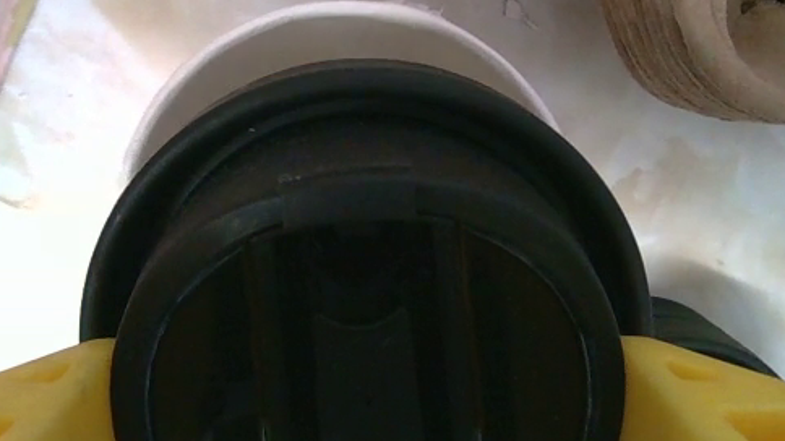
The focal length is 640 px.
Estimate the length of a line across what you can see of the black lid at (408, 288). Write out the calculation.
Actual size ≈ 8.6 cm
Opposite edges: (86, 288), (644, 288)
Apparent size = 644 − 86 = 558 px
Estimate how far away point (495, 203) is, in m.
0.077
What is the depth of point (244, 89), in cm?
9.7
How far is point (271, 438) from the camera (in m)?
0.081
